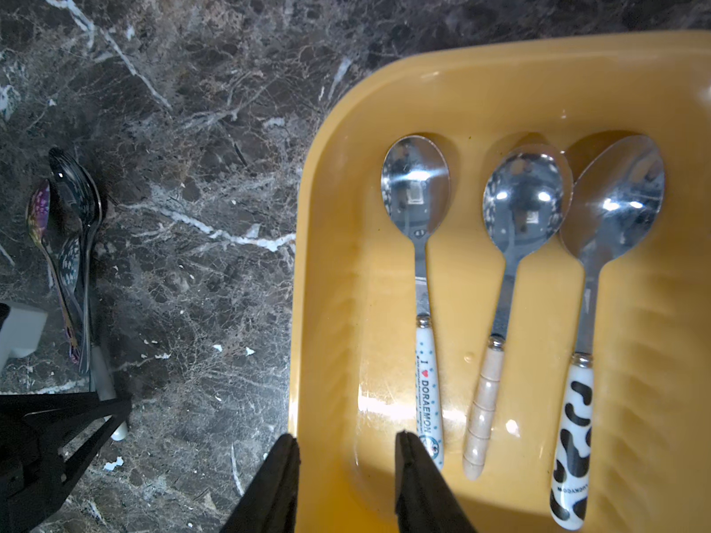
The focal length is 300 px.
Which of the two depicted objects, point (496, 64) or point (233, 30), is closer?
point (496, 64)

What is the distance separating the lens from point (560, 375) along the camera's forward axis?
16.5 cm

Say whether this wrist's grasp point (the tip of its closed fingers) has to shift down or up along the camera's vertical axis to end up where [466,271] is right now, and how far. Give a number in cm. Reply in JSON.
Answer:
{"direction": "up", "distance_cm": 5.0}

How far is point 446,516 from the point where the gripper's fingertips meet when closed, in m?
0.04

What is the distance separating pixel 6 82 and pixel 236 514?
40.5 centimetres

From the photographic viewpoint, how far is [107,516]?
0.947 feet

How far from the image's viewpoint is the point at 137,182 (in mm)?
232

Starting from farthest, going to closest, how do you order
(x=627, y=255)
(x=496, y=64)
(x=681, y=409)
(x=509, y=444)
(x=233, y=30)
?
(x=233, y=30)
(x=509, y=444)
(x=627, y=255)
(x=681, y=409)
(x=496, y=64)

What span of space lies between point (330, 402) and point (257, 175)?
145mm

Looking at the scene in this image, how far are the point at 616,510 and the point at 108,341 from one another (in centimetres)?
37.3

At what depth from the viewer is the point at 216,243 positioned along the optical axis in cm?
21.9

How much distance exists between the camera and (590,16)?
0.501 ft

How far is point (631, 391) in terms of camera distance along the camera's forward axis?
0.496 ft

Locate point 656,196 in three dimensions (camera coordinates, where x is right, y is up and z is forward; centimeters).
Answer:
(13.1, 2.8, 13.7)

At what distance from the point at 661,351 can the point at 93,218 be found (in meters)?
0.38

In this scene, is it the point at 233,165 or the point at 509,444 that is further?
the point at 233,165

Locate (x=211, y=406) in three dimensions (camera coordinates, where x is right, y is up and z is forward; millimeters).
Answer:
(-118, -106, 236)

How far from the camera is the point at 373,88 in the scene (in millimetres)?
116

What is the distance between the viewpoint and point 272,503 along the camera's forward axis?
0.207 feet

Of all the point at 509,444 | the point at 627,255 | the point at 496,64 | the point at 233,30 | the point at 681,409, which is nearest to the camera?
the point at 496,64

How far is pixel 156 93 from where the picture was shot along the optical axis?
0.717 ft

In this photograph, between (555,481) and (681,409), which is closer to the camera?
(681,409)

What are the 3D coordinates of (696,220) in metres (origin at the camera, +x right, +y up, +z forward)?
(0.143, 0.018, 0.132)

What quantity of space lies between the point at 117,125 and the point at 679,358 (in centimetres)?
36.8

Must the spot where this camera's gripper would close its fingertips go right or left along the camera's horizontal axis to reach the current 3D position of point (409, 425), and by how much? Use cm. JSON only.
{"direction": "right", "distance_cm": 3.7}

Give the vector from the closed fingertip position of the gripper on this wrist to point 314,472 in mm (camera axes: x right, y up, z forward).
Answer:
(-19, -50, 63)

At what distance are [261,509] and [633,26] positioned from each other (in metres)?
0.23
